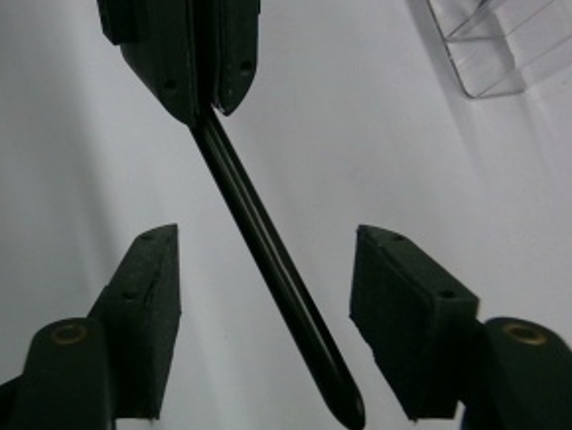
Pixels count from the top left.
The true length of the thin black rod seen at (304, 322), not its pixel size, is 76 mm.
The thin black rod seen at (304, 322) has a depth from the camera of 89 mm.
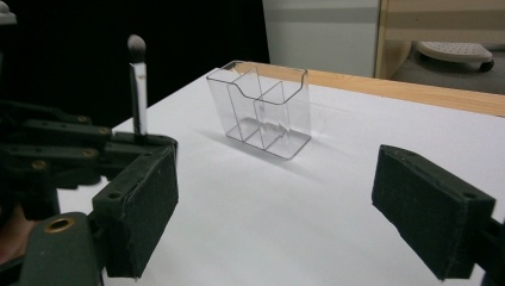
The organizer has a depth from the camera of 324 mm.
